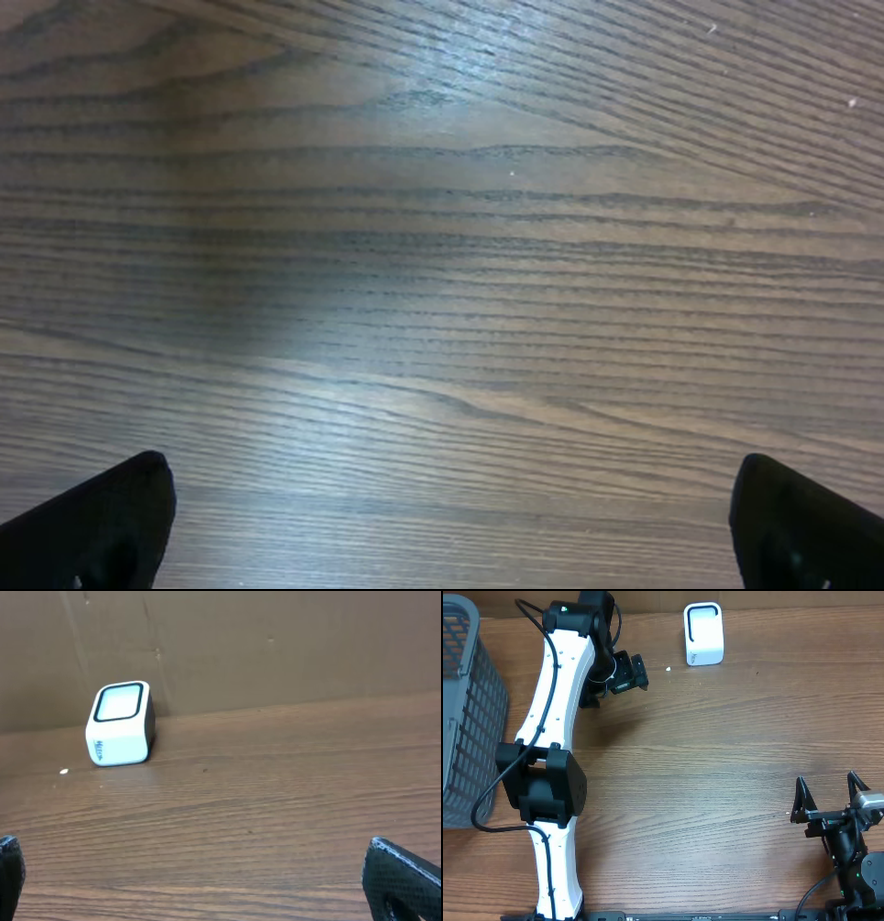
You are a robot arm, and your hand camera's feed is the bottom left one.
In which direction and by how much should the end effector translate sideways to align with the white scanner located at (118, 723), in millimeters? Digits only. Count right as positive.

-107

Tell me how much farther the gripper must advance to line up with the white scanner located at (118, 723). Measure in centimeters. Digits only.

39.2

